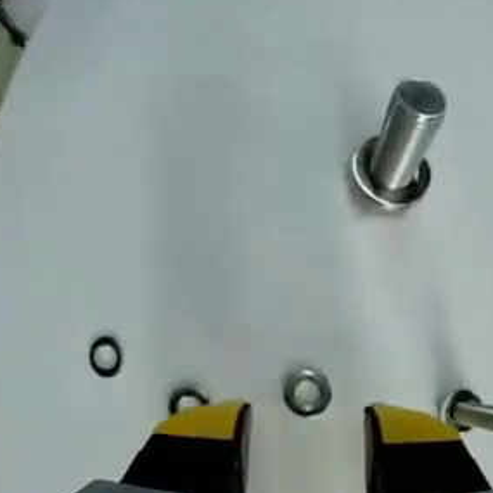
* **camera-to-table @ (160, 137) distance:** 18.1 cm
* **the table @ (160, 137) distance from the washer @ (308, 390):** 14.5 cm
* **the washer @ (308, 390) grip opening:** 1.9 cm
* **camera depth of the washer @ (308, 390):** 14.0 cm
